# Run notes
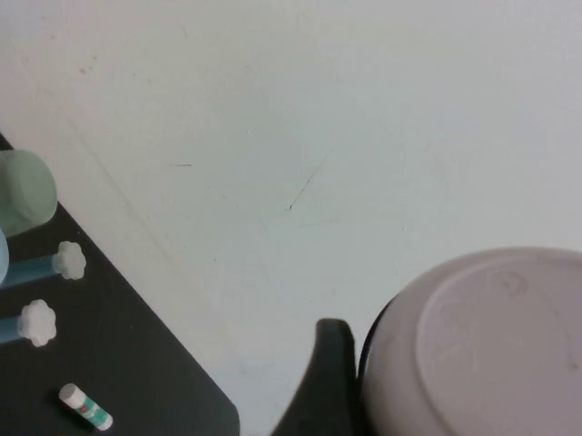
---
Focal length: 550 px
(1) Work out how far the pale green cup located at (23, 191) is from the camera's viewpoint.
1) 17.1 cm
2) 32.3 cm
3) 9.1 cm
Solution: 2) 32.3 cm
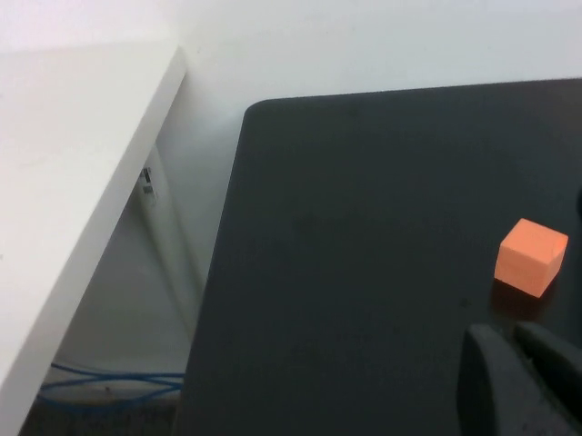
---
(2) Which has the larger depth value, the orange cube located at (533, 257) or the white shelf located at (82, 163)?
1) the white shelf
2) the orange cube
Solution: 1) the white shelf
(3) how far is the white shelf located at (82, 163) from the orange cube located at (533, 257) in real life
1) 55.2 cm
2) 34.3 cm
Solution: 2) 34.3 cm
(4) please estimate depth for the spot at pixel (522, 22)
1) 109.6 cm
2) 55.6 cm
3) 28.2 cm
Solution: 2) 55.6 cm
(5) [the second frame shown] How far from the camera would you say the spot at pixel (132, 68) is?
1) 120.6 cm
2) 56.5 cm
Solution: 2) 56.5 cm
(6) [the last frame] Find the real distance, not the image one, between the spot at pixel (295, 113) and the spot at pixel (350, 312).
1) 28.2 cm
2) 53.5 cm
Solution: 1) 28.2 cm
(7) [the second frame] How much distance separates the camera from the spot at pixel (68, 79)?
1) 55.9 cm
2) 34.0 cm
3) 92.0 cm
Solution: 1) 55.9 cm
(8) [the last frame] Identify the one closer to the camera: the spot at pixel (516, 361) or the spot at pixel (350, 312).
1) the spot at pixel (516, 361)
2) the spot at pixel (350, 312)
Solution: 1) the spot at pixel (516, 361)
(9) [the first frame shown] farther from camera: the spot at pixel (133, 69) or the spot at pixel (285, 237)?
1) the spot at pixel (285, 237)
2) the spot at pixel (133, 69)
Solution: 1) the spot at pixel (285, 237)
